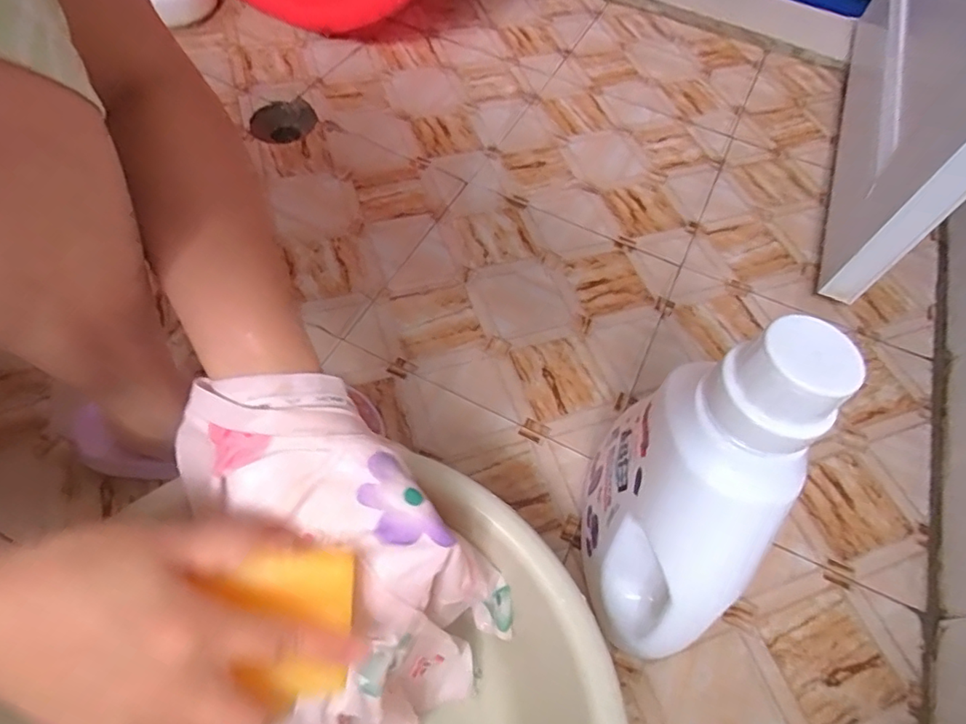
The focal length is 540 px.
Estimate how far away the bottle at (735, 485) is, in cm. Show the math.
Edge pixels: (800, 313), (612, 645)
True size ≈ 24.8 cm
Size in the image = sqrt((800 - 612)^2 + (645 - 313)^2) = 382 px
Depth = focal length * true size / size in the image = 540 * 24.8 / 382 = 35.1 cm
